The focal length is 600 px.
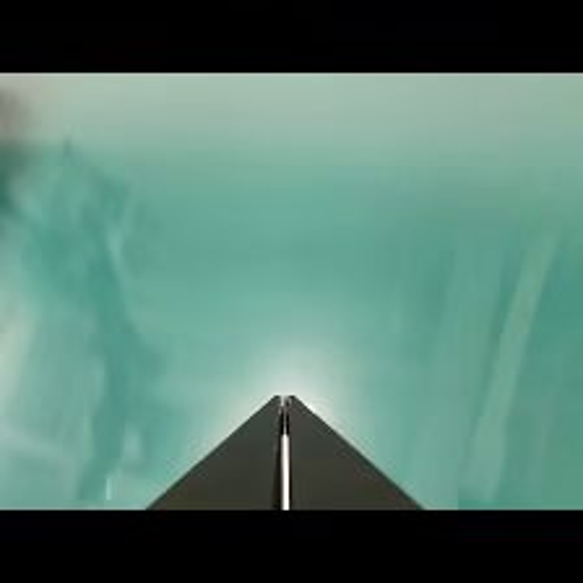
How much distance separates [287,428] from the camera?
0.474 ft

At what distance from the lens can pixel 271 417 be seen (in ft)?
0.49

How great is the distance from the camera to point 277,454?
0.449 ft

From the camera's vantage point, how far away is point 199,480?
0.12m

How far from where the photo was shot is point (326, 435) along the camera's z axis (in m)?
0.14
